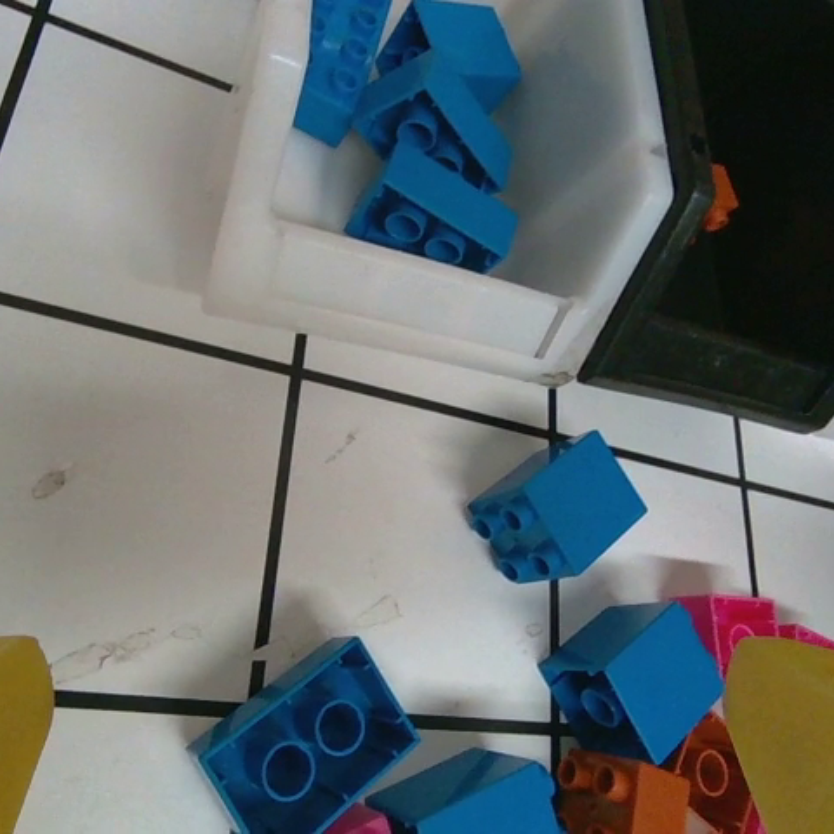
If the photo were rotated a quarter turn counterclockwise, would the blue lego near (x=635, y=678) end up nearer the bottom or top?
top
Which of the two gets the smaller horizontal pixel coordinate, the pink brick near (x=723, y=621) or the blue brick near (x=570, y=503)?
the blue brick
Were this image turned on its side counterclockwise, would the pink brick near (x=723, y=621) be shown below or above the blue brick near (x=570, y=503)?
above
